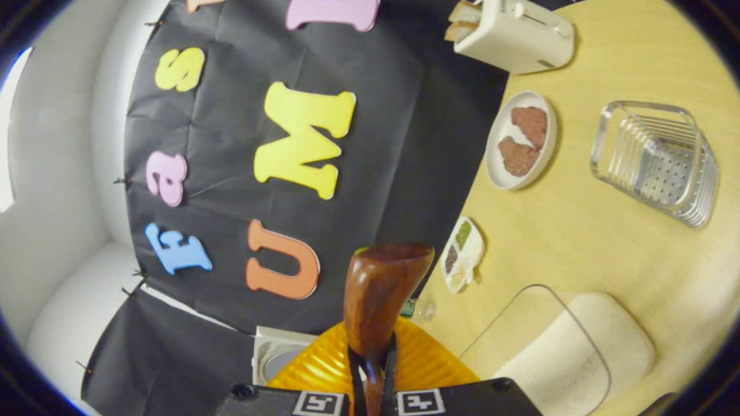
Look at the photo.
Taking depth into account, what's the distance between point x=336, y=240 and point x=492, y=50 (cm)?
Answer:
Around 73.9 centimetres.
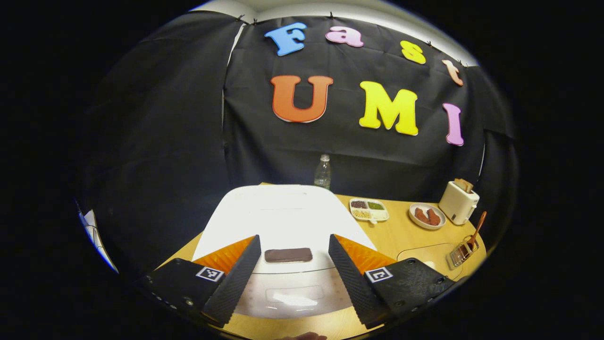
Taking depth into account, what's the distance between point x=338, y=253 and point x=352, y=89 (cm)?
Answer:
Around 74.1 centimetres.
